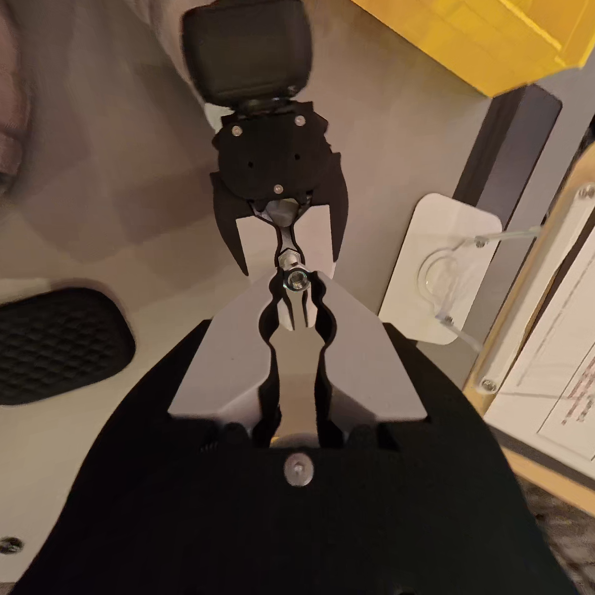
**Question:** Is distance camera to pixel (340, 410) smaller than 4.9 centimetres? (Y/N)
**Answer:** N

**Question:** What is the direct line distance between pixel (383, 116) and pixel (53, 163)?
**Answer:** 39.8 centimetres

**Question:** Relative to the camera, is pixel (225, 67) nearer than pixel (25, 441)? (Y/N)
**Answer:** Y

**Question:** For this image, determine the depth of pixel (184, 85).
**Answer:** 28.1 centimetres

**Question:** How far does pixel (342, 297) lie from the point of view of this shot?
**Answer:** 10.8 centimetres

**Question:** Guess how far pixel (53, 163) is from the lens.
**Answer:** 27.6 centimetres

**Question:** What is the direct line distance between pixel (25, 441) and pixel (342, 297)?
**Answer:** 50.5 centimetres

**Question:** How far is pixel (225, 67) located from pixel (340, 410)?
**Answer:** 11.7 centimetres

